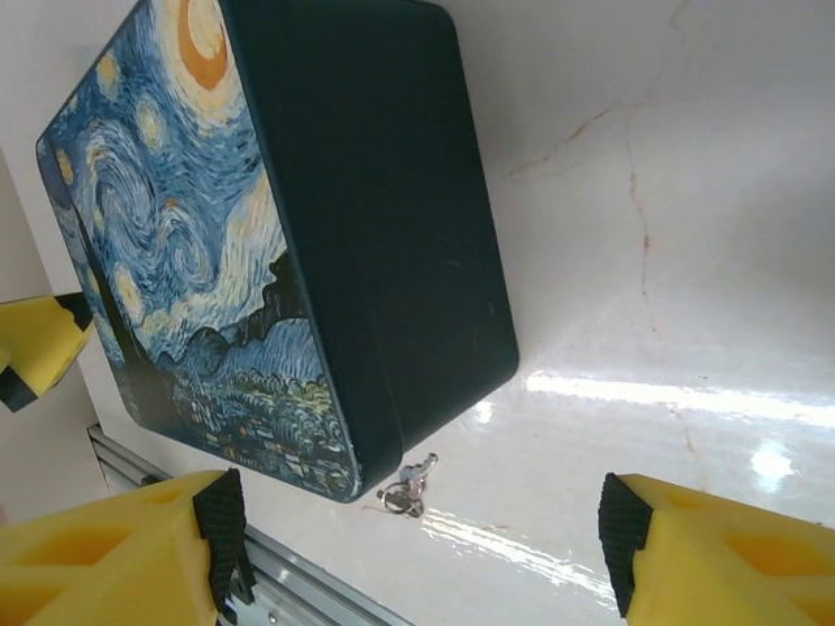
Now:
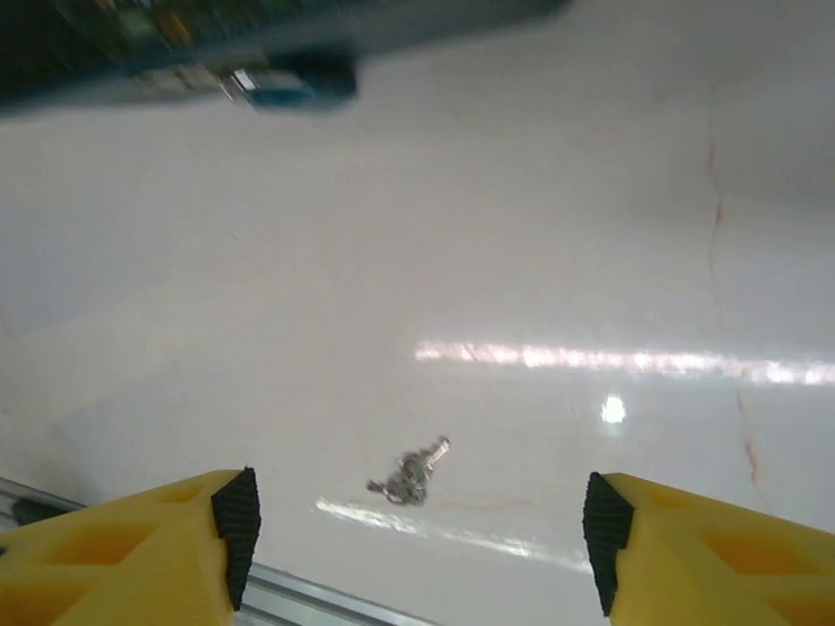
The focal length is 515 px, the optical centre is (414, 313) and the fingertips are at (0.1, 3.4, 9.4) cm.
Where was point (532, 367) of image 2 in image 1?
[500, 391]
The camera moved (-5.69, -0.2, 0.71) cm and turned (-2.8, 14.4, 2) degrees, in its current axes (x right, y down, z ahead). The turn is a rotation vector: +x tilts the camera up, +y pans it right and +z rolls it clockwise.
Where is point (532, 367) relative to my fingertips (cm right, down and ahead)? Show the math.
Same point in image 1: (500, 391)
Lens distortion: small
Corrected for the turn = (500, 391) rotated by (2.8, -14.4, -2) degrees = (372, 364)
Parallax in x = 372 − 532 = -160 px
Pixels from centre = 372 − 414 = -42 px
Depth = (focal length × move right − pixels from centre × move ahead) / parallax = (515 × (-5.69) − (-42) × 0.71) / (-160) = (-2930.35 − (-29.82)) / (-160) = -2900.53 / (-160) = 18.1 cm
Right of the camera = (x − centre x) × depth / focal length = (532 − 414) × 18.1 / 515 = 4.1 cm
Down from the camera = (y − centre y) × depth / focal length = (367 − 313) × 18.1 / 515 = 1.9 cm
From the fingertips = (right, down, depth) − fingertips = (4.1, 1.9, 18.1) − (0.1, 3.4, 9.4) = (4.0, -1.5, 8.7) cm
Is that point where the fingertips would close? no
